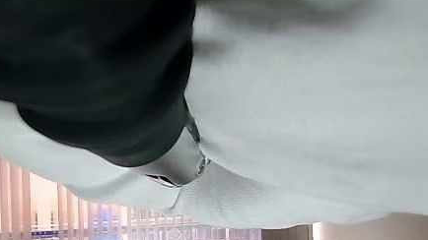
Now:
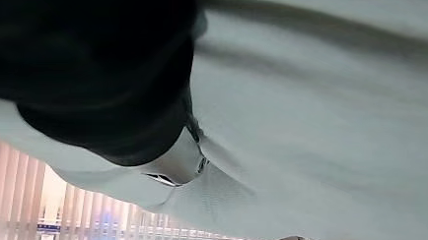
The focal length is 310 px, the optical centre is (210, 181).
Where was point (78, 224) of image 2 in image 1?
[76, 226]
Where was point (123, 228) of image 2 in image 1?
[124, 224]
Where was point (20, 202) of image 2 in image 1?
[8, 211]
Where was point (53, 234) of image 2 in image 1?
out of view
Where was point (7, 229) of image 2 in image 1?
out of view
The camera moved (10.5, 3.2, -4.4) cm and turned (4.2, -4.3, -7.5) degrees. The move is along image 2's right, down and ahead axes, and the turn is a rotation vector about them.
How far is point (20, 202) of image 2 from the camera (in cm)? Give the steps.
Match in image 1: (8, 211)
Lens distortion: small
Corrected for the turn = (8, 211) rotated by (-4.2, 4.3, 7.5) degrees = (35, 208)
Parallax in x = 35 - 20 = 15 px
Pixels from centre = 35 - 210 = -175 px
Depth = (focal length * move right - pixels from centre * move ahead) / parallax = (310 * 10.5 - (-175) * (-4.4)) / 15 = (3255 - 770) / 15 = 2485 / 15 = 165.7 cm
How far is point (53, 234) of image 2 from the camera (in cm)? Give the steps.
Match in image 1: out of view, so can't triangulate
Depth ≈ 167.8 cm
